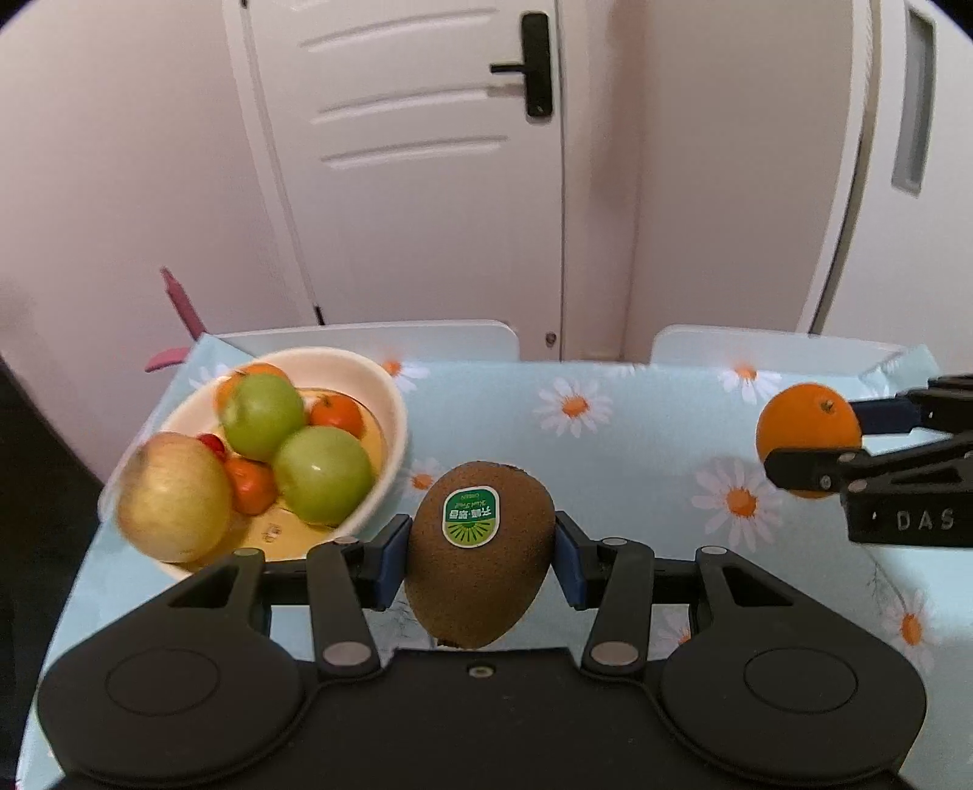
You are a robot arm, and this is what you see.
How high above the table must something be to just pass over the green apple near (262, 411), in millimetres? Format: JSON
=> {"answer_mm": 76}
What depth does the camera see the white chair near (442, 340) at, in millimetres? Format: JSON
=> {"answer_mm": 340}
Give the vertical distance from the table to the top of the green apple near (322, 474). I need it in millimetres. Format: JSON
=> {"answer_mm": 56}
